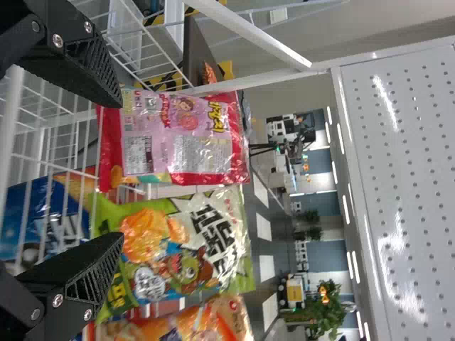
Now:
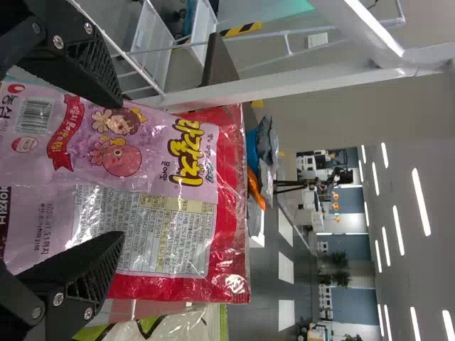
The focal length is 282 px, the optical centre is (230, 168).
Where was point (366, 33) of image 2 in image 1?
[292, 60]
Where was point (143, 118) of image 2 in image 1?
[194, 102]
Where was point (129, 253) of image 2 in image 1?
[196, 164]
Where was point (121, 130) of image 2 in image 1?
[186, 108]
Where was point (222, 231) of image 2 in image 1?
[235, 153]
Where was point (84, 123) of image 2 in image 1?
[170, 106]
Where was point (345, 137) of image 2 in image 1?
[307, 102]
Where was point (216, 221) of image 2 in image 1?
[232, 148]
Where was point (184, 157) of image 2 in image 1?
[215, 119]
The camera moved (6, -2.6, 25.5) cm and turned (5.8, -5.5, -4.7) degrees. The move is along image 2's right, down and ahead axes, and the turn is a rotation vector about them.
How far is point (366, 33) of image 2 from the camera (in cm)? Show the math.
Match in image 1: (292, 60)
Lens distortion: small
Corrected for the turn = (292, 60) rotated by (-5.8, 5.5, 4.7) degrees = (326, 96)
Parallax in y = 96 - 33 = 63 px
Pixels from centre = 96 - 168 = -72 px
Depth = (focal length · move down - pixels from centre · move ahead) / parallax = (282 · (-2.6) - (-72) · 25.5) / 63 = (-733.2 - (-1836)) / 63 = 1102.8 / 63 = 17.5 cm
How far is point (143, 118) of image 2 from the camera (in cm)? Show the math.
Match in image 1: (194, 102)
Lens distortion: small
Corrected for the turn = (194, 102) rotated by (-5.8, 5.5, 4.7) degrees = (226, 130)
Parallax in x = 226 - 143 = 83 px
Pixels from centre = 226 - 230 = -4 px
Depth = (focal length · move right - pixels from centre · move ahead) / parallax = (282 · 6 - (-4) · 25.5) / 83 = (1692 - (-102)) / 83 = 1794 / 83 = 21.6 cm
